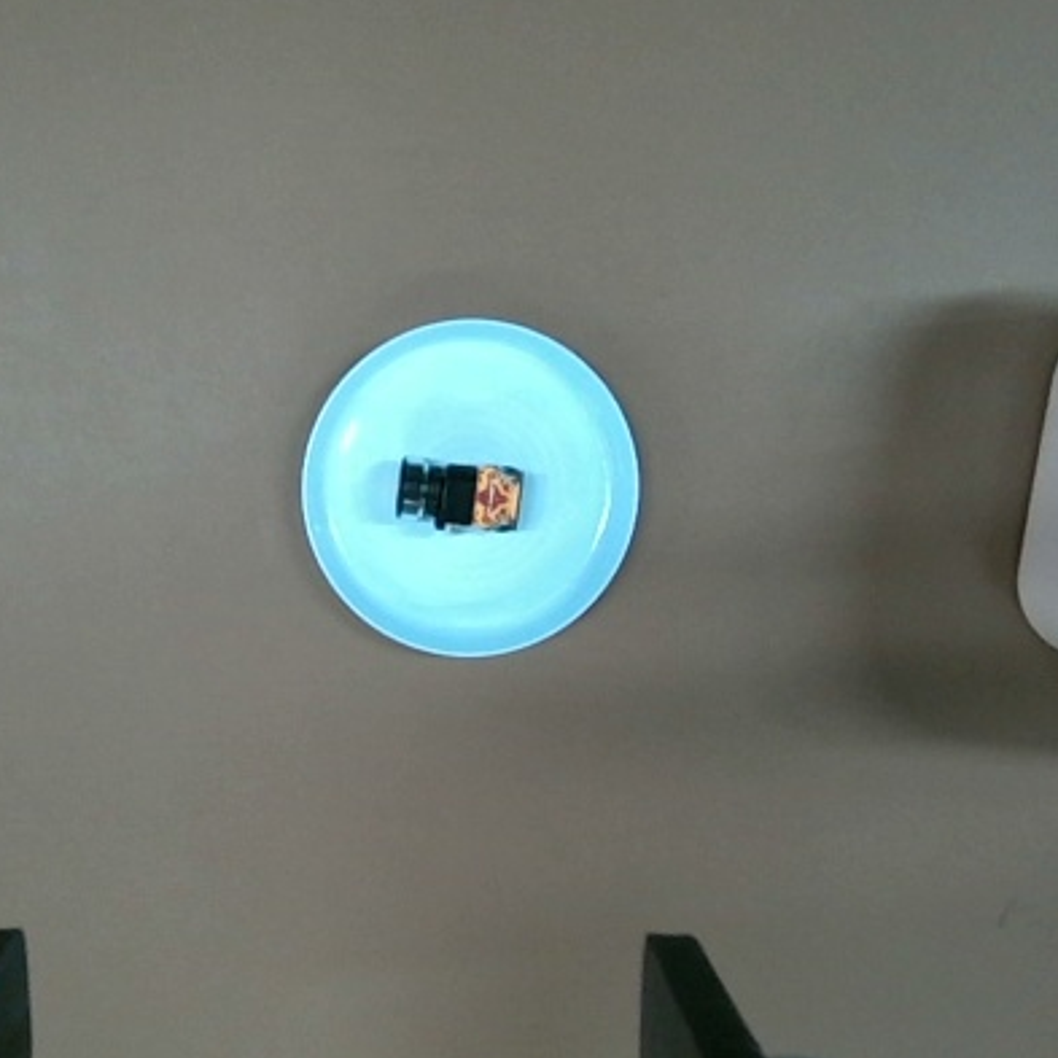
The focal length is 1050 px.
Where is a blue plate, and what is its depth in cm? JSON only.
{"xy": [461, 389], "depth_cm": 58.4}
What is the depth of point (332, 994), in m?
0.637
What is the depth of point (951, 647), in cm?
60.3
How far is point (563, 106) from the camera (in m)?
0.570
